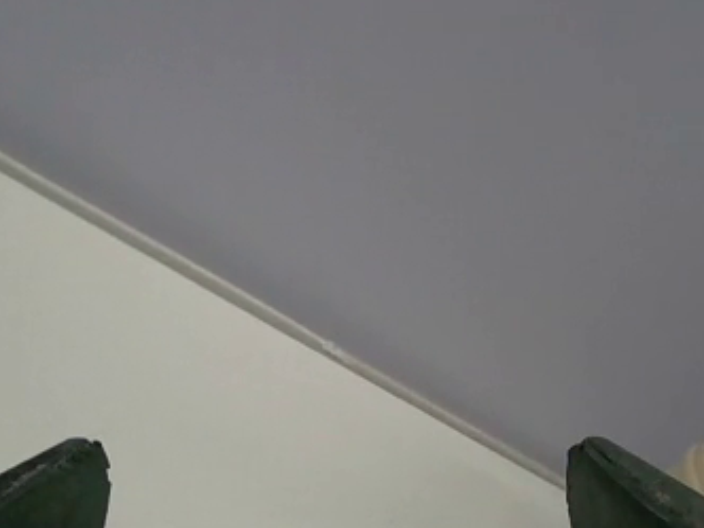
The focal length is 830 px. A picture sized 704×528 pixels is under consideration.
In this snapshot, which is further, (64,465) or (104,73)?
(104,73)

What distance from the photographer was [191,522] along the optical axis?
583 millimetres

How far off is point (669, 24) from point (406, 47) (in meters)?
0.23

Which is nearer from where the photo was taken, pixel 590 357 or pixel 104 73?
pixel 104 73

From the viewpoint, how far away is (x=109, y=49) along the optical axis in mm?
736

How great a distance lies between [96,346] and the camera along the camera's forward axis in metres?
0.66

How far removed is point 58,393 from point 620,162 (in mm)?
563

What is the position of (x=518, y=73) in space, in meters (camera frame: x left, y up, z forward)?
(-0.150, 0.170, 0.769)

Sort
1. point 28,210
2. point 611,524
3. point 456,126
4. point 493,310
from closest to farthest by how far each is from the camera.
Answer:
1. point 611,524
2. point 28,210
3. point 456,126
4. point 493,310

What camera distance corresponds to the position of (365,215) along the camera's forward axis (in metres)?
0.84

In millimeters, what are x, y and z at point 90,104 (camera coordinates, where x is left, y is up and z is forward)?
(233, 139, 763)

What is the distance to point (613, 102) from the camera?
0.79 meters

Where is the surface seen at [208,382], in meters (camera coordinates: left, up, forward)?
(0.124, -0.104, 0.717)

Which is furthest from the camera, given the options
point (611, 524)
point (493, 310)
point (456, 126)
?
point (493, 310)

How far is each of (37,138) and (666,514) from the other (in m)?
0.77

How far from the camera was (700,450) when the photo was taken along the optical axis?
68.7 centimetres

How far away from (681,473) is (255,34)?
519 millimetres

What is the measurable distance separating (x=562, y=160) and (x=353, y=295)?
10.13 inches

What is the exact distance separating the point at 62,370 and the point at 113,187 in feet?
0.82

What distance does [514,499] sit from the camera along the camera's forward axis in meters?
0.94

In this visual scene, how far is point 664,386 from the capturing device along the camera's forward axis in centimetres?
100.5

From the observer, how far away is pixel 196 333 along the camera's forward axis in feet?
2.49

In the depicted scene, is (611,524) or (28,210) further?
(28,210)
